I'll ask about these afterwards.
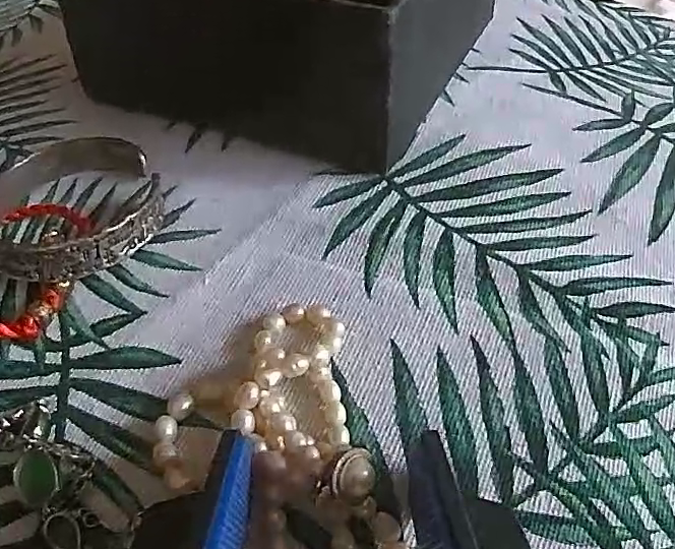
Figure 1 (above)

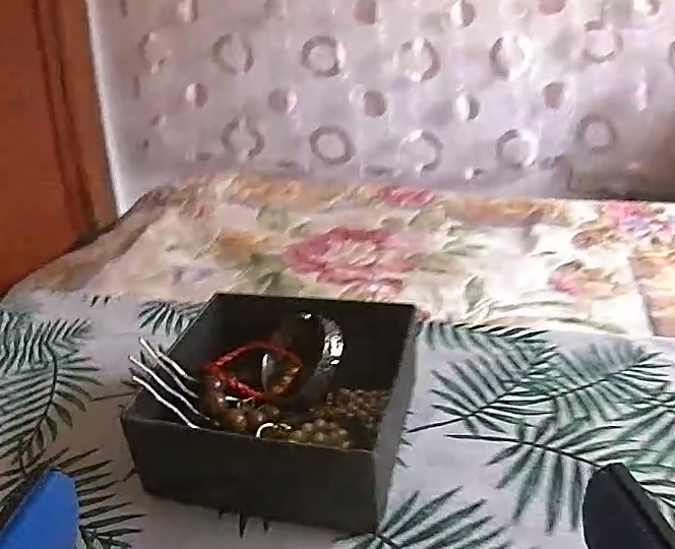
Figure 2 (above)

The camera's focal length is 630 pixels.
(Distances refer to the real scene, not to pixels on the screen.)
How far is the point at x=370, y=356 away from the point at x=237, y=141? Just about 2014 millimetres.
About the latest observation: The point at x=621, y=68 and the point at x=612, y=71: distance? I'd say 34 millimetres.
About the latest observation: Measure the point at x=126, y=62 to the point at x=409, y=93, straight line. Approximately 1076 millimetres.
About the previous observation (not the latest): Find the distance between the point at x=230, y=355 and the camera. 147 millimetres, roughly.
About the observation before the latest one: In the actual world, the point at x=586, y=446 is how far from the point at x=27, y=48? About 290 millimetres, straight-line.
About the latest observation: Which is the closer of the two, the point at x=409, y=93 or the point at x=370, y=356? Looks like the point at x=370, y=356.
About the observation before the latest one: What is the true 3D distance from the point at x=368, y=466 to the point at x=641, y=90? About 194 millimetres.
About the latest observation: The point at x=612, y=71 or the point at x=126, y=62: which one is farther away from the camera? The point at x=126, y=62 is the more distant one.
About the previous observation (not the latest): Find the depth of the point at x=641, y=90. Roughly 226 millimetres from the viewpoint.
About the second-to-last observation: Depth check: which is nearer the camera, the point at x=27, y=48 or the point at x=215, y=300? I'd say the point at x=215, y=300.
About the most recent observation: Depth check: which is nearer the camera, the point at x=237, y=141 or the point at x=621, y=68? That would be the point at x=621, y=68.
